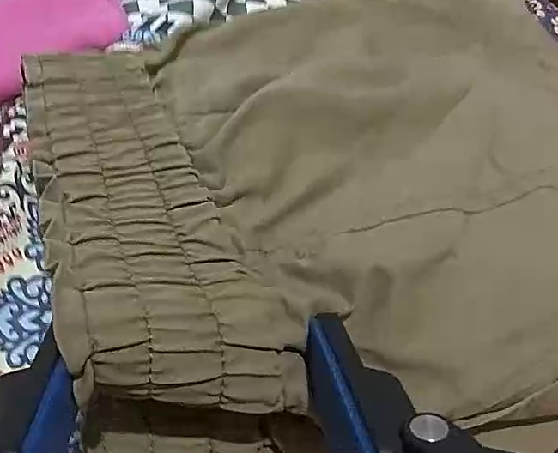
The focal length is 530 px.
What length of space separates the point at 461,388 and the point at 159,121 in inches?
5.47

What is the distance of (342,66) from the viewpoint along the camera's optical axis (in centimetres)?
25.2

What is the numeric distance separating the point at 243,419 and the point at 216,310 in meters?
0.034

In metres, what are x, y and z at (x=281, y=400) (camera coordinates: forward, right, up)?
(0.120, 0.001, -0.041)

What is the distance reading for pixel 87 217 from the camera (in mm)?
148

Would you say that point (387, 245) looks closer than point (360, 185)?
Yes

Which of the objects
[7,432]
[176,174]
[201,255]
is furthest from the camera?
[176,174]

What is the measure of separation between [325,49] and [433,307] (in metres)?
0.158

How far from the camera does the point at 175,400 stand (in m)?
0.118

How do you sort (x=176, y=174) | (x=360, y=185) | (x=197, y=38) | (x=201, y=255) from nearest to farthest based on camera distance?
(x=201, y=255) < (x=176, y=174) < (x=360, y=185) < (x=197, y=38)

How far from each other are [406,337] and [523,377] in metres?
0.042

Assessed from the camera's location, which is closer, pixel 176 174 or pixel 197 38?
pixel 176 174

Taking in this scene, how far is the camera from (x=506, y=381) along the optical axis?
0.149m

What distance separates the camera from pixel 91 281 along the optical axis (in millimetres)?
127

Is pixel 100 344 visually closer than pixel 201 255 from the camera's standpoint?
Yes

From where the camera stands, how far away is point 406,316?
15.9 cm

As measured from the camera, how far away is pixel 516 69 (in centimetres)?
31.4

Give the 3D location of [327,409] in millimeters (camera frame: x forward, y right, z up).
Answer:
(100, 10, -36)

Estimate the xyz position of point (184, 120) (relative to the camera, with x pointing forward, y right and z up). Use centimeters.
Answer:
(20.2, -3.6, 4.2)

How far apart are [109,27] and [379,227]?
18.8 centimetres

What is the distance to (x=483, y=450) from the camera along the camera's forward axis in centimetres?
7.8

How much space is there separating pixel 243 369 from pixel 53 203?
0.079m

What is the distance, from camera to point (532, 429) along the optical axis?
0.473 feet
